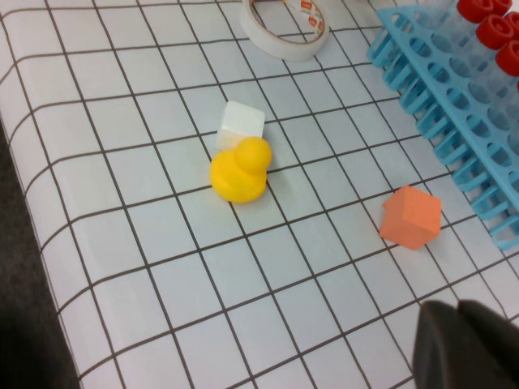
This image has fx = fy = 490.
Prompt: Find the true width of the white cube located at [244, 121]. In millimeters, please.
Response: 34

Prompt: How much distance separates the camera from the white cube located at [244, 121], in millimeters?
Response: 405

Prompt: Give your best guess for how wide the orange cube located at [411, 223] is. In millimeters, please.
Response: 51

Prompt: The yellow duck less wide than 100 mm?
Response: yes

